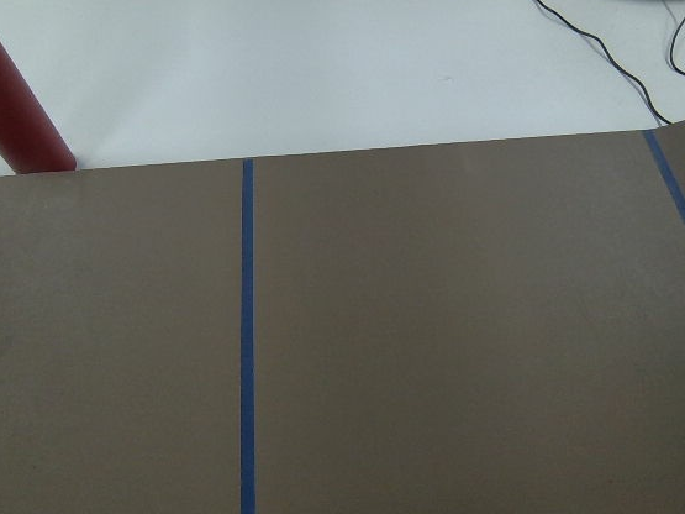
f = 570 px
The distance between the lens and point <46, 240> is 51.7 centimeters.
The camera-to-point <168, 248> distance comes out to 51.1 centimeters.
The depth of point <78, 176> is 55.3 centimeters.
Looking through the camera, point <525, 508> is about 40.2 centimeters away.
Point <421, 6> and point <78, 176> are 54.2 centimeters apart.
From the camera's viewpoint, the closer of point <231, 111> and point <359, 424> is point <359, 424>.
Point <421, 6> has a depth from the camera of 82.9 centimeters.
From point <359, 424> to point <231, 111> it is 45.2 centimeters.
